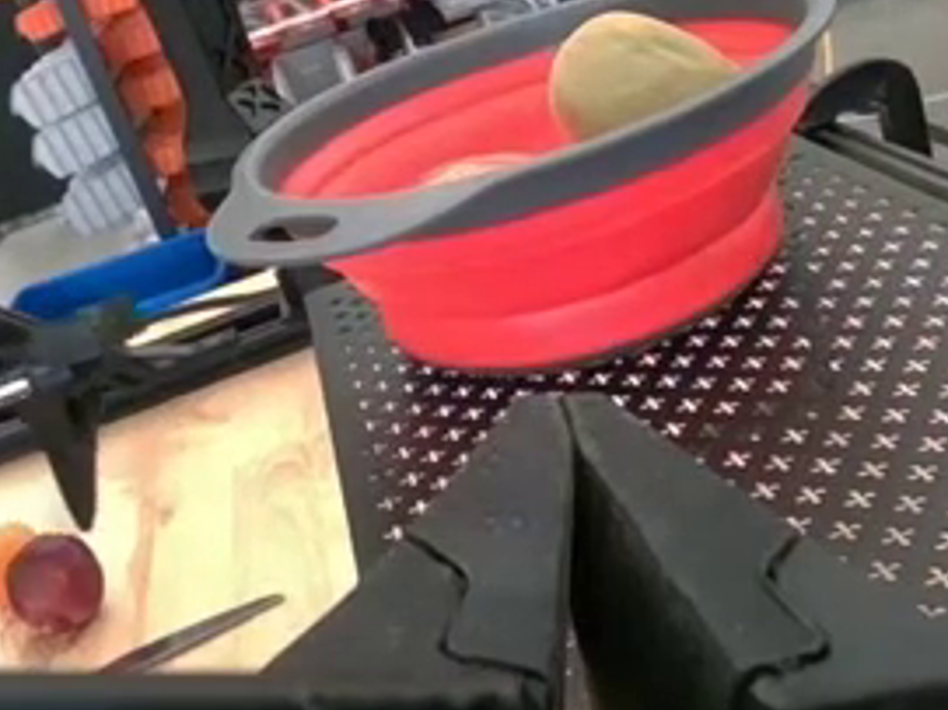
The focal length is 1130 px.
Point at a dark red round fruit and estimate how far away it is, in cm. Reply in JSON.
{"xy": [57, 578], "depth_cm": 54.7}
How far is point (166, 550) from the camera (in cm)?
59.6
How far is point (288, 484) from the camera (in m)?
0.619
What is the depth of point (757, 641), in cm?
6.0
